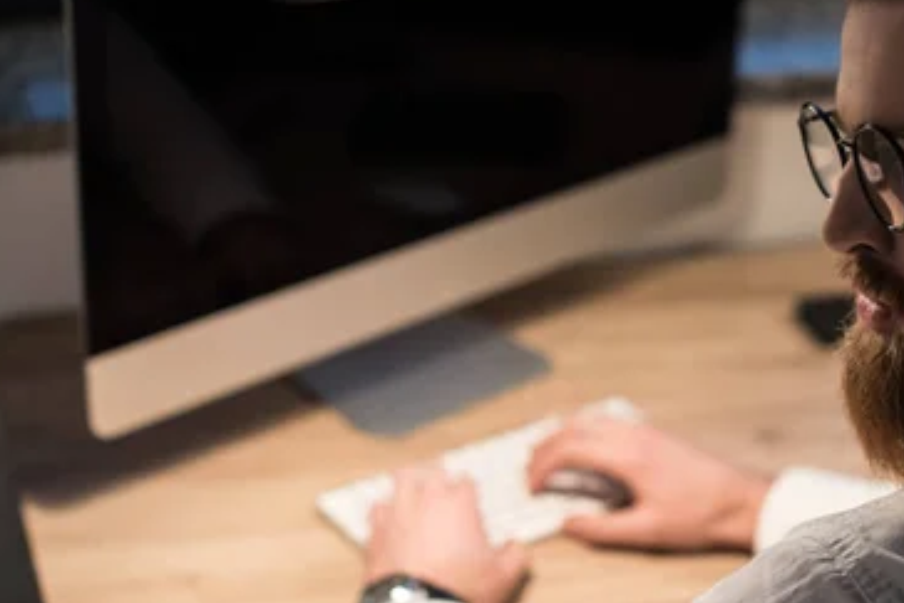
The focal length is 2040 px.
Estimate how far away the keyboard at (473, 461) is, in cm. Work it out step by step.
Edge pixels: (323, 516), (640, 411)
Real size ≈ 24.7 cm
Size in the image = √((640 - 323)² + (516 - 411)²) = 334 px
Depth = focal length × real size / size in the image = 2040 × 24.7 / 334 = 150.9 cm
